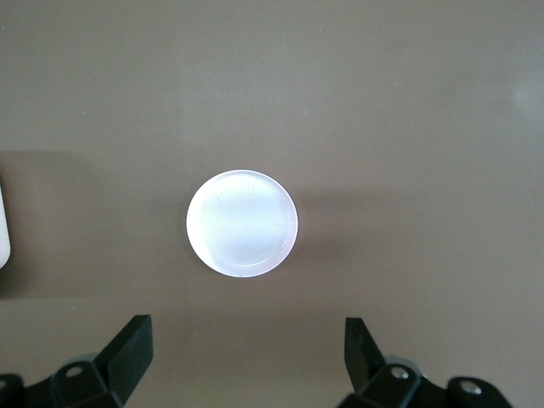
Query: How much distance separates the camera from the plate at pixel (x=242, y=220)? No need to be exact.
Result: ~56 cm
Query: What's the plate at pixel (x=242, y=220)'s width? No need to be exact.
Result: ~18 cm
